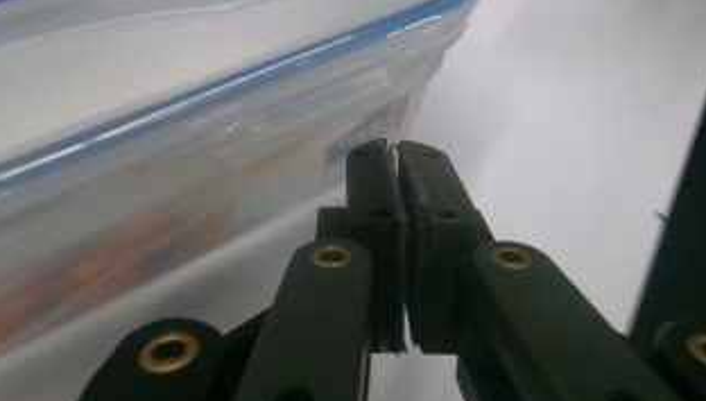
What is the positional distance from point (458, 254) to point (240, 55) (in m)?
0.128

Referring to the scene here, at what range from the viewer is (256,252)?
139mm

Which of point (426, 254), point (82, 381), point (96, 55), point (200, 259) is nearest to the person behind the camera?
point (426, 254)

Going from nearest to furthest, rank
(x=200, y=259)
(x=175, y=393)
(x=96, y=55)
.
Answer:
(x=175, y=393)
(x=200, y=259)
(x=96, y=55)

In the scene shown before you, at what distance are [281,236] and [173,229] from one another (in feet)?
0.101

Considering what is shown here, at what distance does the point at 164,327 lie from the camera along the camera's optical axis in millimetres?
65

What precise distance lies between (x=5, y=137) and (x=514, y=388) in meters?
0.164

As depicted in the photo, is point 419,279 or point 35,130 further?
point 35,130

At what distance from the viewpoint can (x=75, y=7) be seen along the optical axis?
0.184m

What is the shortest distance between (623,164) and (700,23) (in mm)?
98

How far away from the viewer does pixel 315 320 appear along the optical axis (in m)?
0.064

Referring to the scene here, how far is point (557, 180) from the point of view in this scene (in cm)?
16.7

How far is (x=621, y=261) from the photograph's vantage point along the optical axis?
0.154 metres

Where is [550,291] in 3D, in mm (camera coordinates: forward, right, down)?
(68, 28, 13)

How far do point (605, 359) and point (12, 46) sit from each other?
0.665 feet

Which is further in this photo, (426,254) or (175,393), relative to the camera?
(426,254)

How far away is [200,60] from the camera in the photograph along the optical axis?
17.6 centimetres

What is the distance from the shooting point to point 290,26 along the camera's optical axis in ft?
0.611

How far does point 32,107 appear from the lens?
0.161 metres

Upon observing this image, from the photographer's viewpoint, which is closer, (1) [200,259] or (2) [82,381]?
(2) [82,381]

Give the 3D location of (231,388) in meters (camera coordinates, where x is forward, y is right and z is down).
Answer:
(0.063, -0.016, 0.024)

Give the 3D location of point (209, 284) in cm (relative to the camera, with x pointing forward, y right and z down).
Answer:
(13.0, -3.8, 2.2)

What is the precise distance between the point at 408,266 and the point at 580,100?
0.442ft
